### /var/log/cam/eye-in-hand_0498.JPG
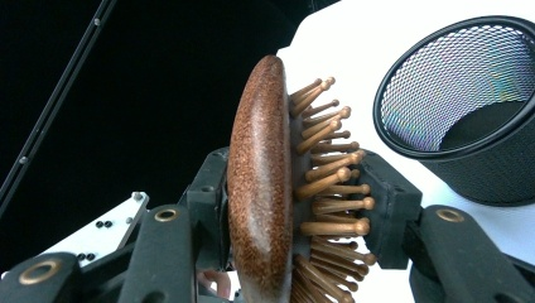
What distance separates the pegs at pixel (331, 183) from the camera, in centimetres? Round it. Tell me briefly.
I'd estimate 8 centimeters.
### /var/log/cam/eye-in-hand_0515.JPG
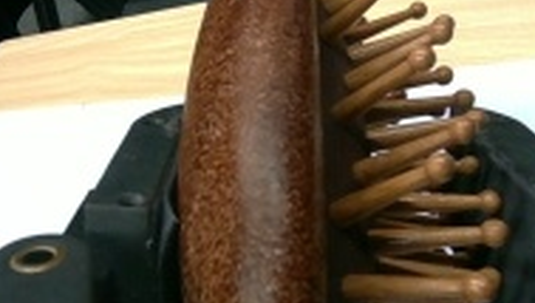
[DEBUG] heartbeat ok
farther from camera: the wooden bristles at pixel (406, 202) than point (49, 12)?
no
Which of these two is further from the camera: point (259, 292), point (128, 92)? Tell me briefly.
Point (128, 92) is farther.
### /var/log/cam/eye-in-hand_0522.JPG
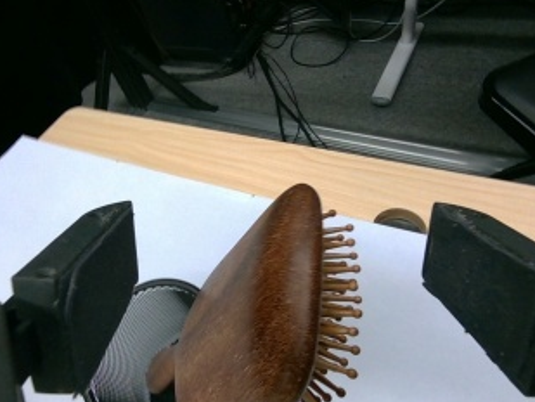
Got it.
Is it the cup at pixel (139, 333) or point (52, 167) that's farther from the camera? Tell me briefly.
It would be point (52, 167).
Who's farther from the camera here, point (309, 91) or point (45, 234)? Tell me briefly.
Point (309, 91) is the more distant one.
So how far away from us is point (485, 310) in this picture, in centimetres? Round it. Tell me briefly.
8 centimeters, roughly.
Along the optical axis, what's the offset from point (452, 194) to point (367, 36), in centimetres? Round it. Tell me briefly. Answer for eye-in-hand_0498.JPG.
Point (367, 36) sits 16 centimeters further back.
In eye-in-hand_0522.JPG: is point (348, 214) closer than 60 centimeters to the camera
yes
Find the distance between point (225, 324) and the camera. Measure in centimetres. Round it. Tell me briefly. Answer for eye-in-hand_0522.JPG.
About 13 centimeters from the camera.
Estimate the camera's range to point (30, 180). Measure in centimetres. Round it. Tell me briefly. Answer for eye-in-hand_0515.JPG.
About 44 centimeters.
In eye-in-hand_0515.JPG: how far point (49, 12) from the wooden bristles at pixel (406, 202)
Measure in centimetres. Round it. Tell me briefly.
I get 152 centimeters.
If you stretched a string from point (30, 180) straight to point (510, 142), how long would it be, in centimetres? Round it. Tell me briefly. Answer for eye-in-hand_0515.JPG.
Approximately 40 centimeters.
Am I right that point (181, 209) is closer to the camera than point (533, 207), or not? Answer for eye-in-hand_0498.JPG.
yes
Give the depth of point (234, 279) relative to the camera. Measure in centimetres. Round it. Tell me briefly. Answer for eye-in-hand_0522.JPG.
Depth: 14 centimeters.
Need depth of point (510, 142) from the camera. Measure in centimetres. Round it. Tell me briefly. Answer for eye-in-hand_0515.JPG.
I'd say 9 centimeters.
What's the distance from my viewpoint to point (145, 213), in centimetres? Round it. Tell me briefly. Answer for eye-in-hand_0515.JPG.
Roughly 7 centimeters from the viewpoint.
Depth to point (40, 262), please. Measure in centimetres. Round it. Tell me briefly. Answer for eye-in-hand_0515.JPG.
The depth is 7 centimeters.
